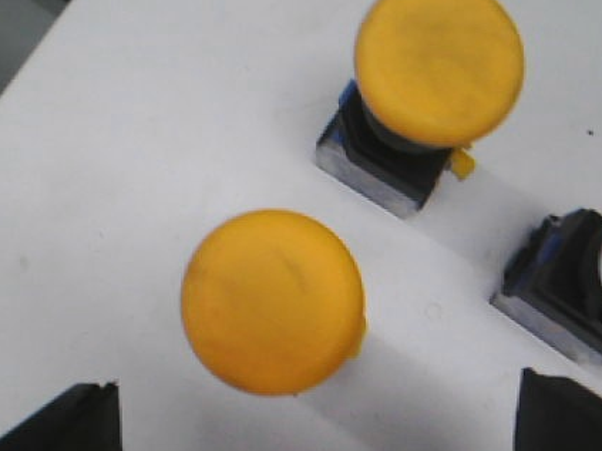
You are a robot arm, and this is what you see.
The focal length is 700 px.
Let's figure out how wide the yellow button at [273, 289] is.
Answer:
38 millimeters
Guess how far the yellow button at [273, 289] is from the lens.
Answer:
144 millimeters
